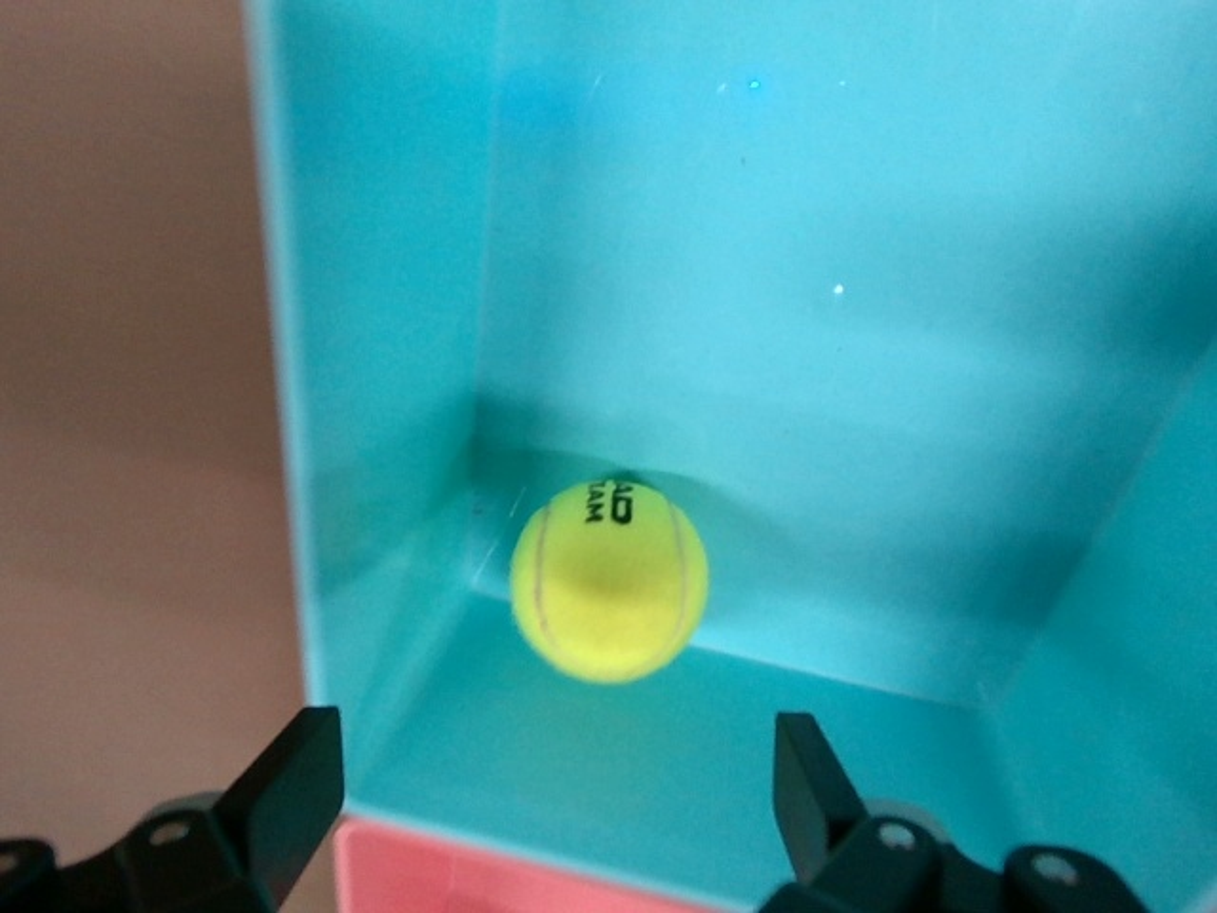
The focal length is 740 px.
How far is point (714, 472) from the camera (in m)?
0.258
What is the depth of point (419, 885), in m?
0.312
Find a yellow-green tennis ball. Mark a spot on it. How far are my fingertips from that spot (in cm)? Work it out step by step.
Where the fingertips would meet: at (564, 727), depth ≈ 16.4 cm
Yellow-green tennis ball: at (611, 575), depth ≈ 21.8 cm
Ahead = object depth − fingertip depth = 21.8 − 16.4 = 5.4 cm
Right of the fingertips ≈ 1.0 cm
Down from the fingertips ≈ -2.5 cm
Distance = √(ahead² + right² + down²) = √(5.4² + 1.0² + (-2.5)²) = 6.0 cm
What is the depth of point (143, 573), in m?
0.333
